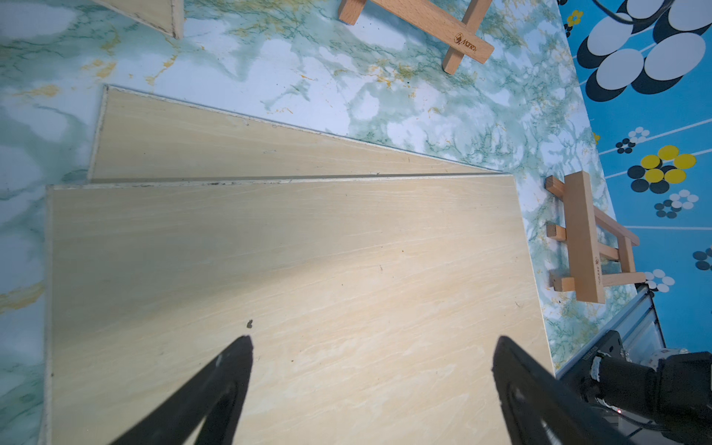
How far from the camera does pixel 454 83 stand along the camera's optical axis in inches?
13.97

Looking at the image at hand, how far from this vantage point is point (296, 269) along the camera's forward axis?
204mm

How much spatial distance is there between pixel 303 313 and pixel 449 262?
0.553ft

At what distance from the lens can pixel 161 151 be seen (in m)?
0.178

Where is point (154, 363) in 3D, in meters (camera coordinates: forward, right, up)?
(0.157, -0.135, -0.091)

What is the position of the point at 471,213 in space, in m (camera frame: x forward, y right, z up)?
(0.316, 0.132, -0.005)

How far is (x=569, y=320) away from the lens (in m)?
0.399

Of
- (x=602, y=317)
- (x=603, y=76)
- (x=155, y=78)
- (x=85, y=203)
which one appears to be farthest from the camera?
(x=603, y=76)

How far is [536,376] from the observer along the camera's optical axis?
74 millimetres

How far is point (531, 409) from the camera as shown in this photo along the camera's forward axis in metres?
0.076

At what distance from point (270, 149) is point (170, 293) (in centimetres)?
12.1

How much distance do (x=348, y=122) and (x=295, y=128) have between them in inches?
2.32

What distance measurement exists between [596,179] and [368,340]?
23.83 inches

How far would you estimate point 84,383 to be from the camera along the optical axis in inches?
5.65

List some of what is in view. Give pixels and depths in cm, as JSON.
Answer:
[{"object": "folded easel", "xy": [581, 239], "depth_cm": 38.9}]

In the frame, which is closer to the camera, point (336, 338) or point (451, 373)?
point (336, 338)

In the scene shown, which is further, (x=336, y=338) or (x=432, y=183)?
(x=432, y=183)

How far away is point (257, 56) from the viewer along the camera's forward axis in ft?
0.744
